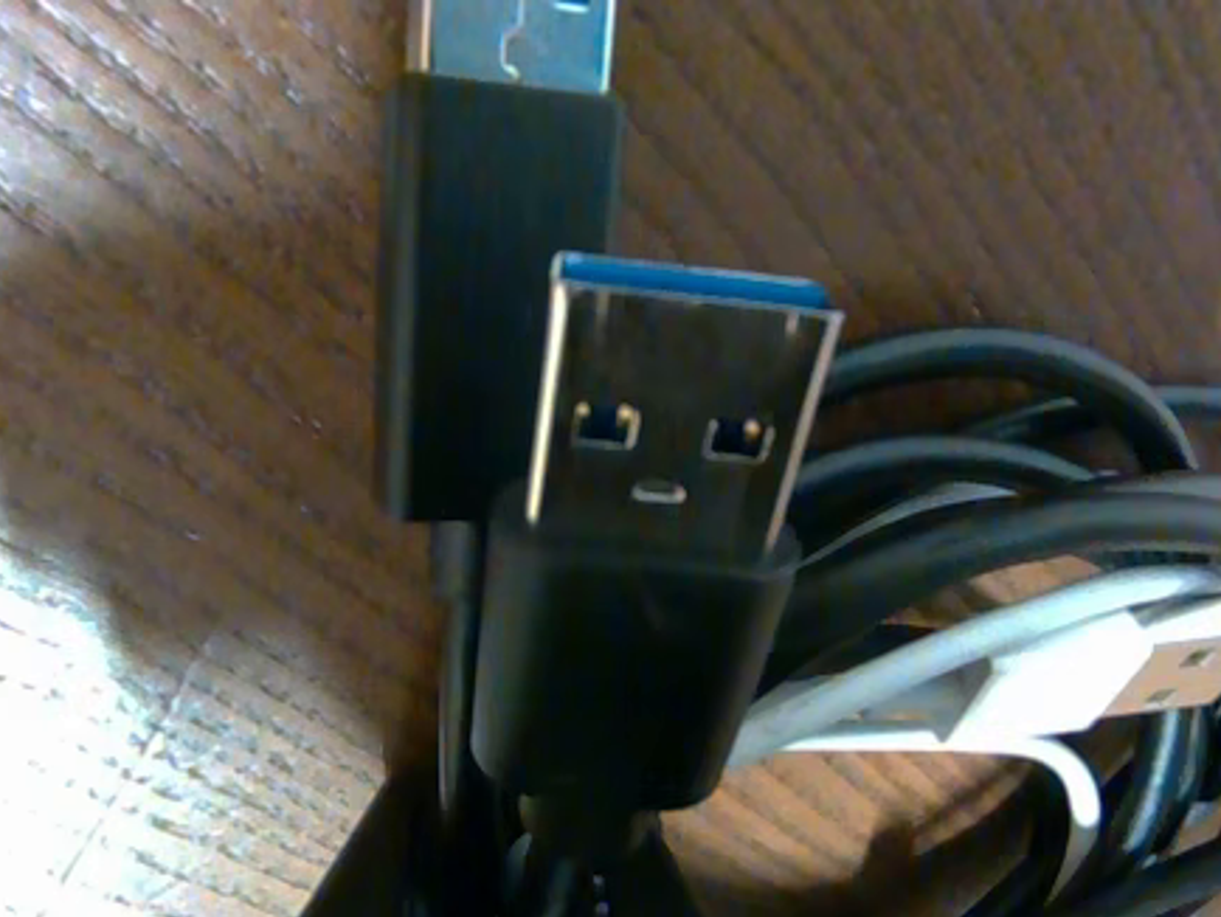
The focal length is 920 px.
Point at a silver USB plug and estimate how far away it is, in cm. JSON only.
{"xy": [687, 350], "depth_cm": 5.2}
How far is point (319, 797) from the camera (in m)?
0.093
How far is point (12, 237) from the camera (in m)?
0.062
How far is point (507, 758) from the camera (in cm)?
6.6
